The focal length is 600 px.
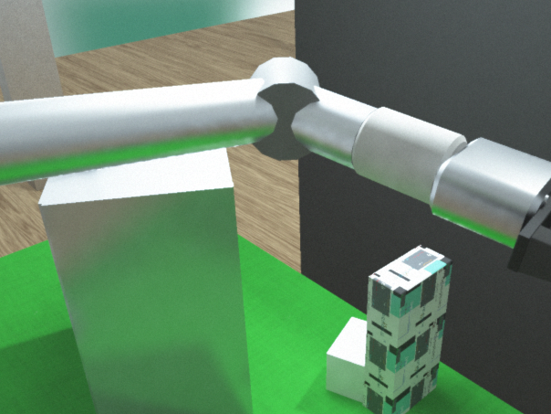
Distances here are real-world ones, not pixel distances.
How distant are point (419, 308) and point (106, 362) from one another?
1.046 ft

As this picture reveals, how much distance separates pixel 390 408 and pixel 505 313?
20.04 inches

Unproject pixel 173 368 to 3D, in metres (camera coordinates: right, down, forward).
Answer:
(-0.104, 0.165, 0.621)

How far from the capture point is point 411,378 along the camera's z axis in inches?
25.93

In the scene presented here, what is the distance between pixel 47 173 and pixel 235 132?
117 mm

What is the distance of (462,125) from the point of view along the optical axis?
39.70 inches

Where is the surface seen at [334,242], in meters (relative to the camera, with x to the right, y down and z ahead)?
(0.137, 0.082, 1.396)

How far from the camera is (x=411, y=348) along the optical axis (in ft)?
2.075

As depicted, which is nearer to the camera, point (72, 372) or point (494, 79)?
point (72, 372)

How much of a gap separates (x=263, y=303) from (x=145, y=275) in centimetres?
33.3

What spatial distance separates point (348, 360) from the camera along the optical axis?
0.678m

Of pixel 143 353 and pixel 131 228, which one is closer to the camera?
pixel 131 228

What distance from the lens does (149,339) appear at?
598mm

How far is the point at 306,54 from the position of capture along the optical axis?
1.254m

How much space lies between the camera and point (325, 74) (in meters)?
1.230

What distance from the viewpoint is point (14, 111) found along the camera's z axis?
319 millimetres

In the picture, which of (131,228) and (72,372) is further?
(72,372)
